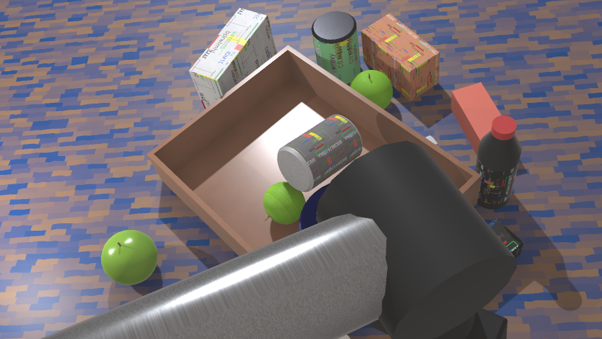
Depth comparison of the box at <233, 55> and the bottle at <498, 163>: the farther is the box.
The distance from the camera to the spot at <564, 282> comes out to 848 mm.
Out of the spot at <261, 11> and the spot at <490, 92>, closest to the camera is the spot at <490, 92>.
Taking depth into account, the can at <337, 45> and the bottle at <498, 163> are 334 mm apart.
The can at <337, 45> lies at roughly 1018 mm from the camera.
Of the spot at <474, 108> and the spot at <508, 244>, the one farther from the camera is the spot at <474, 108>.
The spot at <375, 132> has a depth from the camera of 1016 mm.
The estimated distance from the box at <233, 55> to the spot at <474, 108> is 394 mm.
